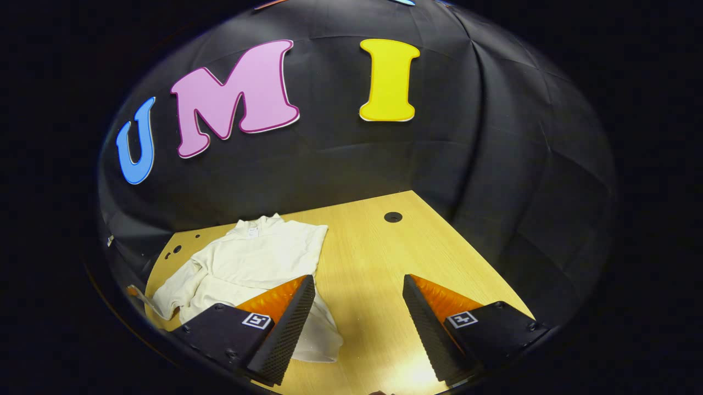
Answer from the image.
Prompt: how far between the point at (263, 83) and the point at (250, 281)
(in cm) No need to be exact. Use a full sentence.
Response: The straight-line distance between the point at (263, 83) and the point at (250, 281) is 54 centimetres.

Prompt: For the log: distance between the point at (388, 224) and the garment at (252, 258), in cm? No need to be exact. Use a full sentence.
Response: The distance separating the point at (388, 224) and the garment at (252, 258) is roughly 40 centimetres.

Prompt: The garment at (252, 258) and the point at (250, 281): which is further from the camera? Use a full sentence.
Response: Between the garment at (252, 258) and the point at (250, 281), the object deeper in the scene is the garment at (252, 258).

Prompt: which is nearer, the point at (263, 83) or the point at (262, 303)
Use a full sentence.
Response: When the point at (263, 83) and the point at (262, 303) are compared by distance to the camera, the closer is the point at (262, 303).

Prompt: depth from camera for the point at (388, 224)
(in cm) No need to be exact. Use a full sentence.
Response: The estimated depth of the point at (388, 224) from the camera is 50 centimetres.

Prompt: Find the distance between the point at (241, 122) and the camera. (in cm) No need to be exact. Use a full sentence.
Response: The point at (241, 122) appears at a camera distance of 33 centimetres.

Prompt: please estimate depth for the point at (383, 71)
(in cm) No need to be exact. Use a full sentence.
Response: Measured from the camera, the point at (383, 71) is 33 centimetres away.

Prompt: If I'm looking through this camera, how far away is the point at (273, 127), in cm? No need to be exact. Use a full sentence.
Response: In this image, the depth of the point at (273, 127) is roughly 37 centimetres.

